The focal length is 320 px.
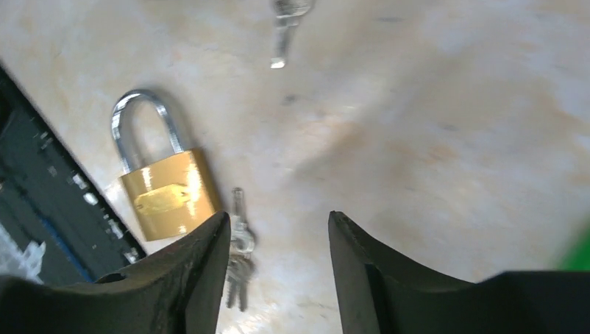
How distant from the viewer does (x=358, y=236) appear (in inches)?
4.22

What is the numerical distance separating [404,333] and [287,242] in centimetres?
14.4

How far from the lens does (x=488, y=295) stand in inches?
1.61

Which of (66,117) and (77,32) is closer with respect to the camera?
(77,32)

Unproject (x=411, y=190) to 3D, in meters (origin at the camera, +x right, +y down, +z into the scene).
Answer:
(0.062, 0.012, 0.171)

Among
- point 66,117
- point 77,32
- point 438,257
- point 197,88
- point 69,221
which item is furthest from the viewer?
point 69,221

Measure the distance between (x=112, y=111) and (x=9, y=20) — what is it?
0.370ft

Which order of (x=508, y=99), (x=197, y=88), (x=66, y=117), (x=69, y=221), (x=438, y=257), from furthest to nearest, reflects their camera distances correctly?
(x=69, y=221), (x=66, y=117), (x=197, y=88), (x=438, y=257), (x=508, y=99)

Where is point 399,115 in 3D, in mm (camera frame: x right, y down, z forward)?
(54, -26, 165)

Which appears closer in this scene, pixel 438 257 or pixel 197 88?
pixel 438 257

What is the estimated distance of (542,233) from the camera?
0.155 meters

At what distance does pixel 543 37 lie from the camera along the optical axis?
139mm

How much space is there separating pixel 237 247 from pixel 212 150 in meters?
0.067

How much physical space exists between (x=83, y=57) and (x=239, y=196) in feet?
0.494

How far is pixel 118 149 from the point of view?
0.733 ft

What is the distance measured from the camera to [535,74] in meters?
0.143

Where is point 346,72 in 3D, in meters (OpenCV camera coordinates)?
(0.027, -0.050, 0.168)

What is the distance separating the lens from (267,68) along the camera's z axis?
7.14 inches

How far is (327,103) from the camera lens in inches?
6.89

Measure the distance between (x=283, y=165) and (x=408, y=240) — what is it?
0.272 ft

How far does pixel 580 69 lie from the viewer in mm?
138

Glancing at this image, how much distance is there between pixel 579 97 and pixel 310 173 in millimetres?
129

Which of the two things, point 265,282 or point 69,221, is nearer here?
point 265,282
